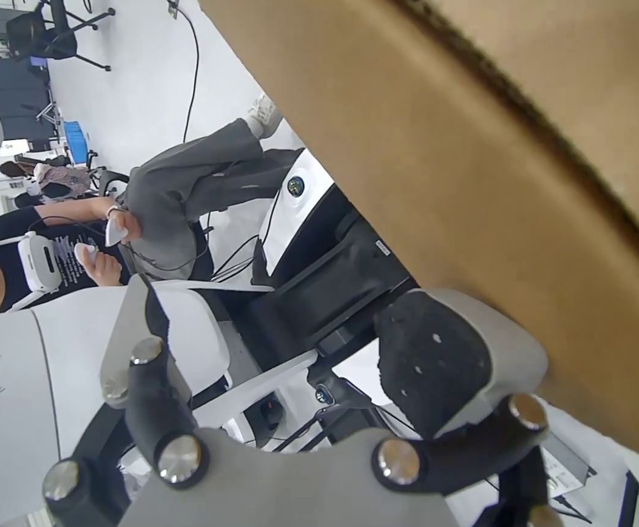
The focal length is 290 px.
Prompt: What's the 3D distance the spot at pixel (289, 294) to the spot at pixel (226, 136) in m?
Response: 0.475 m

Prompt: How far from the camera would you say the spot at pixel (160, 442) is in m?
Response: 0.061 m

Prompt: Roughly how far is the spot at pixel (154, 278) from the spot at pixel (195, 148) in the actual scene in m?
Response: 0.429 m

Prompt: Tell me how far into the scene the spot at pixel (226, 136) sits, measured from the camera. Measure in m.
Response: 0.787 m

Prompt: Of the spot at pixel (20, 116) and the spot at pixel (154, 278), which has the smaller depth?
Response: the spot at pixel (154, 278)

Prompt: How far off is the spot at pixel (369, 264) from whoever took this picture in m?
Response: 0.692 m

